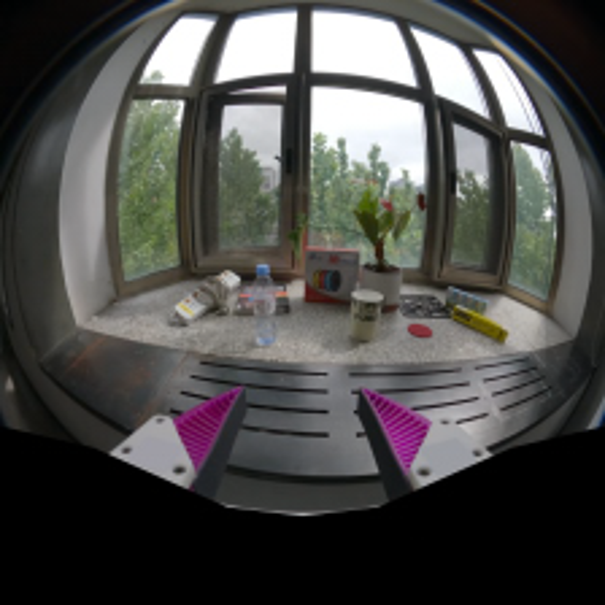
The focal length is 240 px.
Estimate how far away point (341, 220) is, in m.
1.151
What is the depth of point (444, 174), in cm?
90.0
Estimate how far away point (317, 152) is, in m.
1.021
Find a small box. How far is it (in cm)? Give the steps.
Location: (330, 276)
Endpoints: (332, 249), (332, 301)
Size in the image = 301 - 249 = 52 px
True size: about 20.1 cm
Depth = focal length * true size / size in the image = 240 * 20.1 / 52 = 92.8 cm
